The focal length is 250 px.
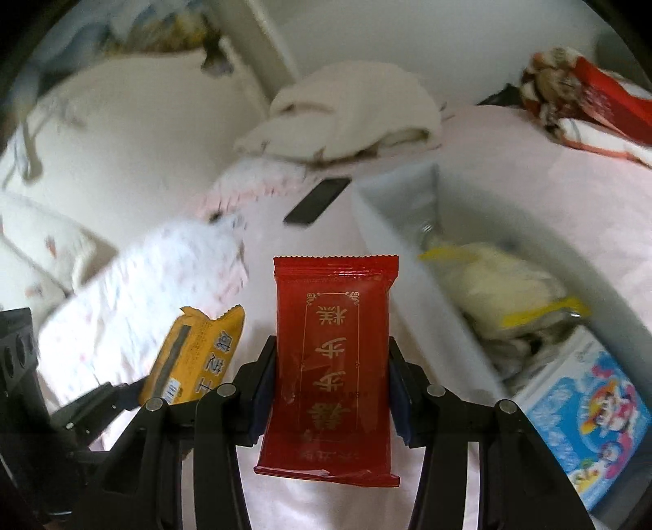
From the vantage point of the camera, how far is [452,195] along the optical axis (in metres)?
0.225

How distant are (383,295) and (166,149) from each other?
2.858ft

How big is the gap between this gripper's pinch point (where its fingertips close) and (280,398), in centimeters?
5.2

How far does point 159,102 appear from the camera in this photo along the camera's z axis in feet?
1.781

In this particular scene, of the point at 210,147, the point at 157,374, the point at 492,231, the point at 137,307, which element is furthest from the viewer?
the point at 210,147

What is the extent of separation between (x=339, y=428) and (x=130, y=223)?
77.6cm

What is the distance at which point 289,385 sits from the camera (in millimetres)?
83

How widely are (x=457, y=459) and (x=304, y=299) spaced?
0.075 m

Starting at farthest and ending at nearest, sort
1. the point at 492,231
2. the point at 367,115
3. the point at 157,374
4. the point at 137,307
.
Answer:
the point at 367,115
the point at 137,307
the point at 492,231
the point at 157,374

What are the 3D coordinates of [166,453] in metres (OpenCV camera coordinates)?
(-0.043, 0.046, 0.042)

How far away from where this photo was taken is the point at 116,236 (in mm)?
507

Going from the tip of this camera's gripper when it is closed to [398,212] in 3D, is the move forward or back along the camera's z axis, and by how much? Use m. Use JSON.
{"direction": "forward", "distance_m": 0.122}

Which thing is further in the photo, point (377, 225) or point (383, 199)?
point (383, 199)

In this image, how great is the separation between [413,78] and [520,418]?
0.777 meters

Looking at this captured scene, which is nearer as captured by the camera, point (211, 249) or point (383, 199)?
point (383, 199)

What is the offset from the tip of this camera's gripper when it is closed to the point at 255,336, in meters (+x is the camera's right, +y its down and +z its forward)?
(-0.100, 0.040, 0.184)

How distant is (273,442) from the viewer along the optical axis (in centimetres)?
7.3

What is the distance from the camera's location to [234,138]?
84.9 cm

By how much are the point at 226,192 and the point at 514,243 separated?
0.747m

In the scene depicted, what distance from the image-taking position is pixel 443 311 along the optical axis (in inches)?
4.83

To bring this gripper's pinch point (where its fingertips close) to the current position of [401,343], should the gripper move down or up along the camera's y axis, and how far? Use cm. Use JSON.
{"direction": "down", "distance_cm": 2.5}

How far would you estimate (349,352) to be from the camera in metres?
0.085

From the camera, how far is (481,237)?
0.208 meters

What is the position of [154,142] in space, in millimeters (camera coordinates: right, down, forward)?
(-565, -433, 569)

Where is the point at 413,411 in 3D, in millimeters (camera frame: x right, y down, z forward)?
(24, 39, 63)

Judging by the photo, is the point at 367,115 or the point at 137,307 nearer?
the point at 137,307

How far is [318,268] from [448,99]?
108.5cm
